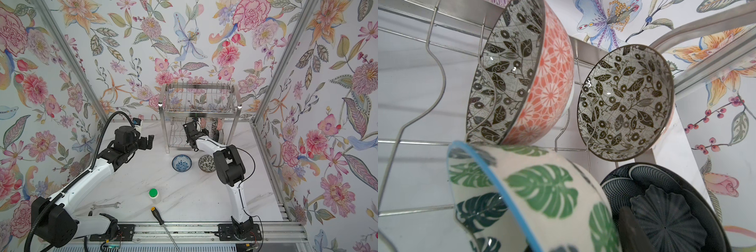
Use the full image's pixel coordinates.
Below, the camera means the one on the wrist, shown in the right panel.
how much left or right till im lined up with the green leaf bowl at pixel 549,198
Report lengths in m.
left by 0.012 m
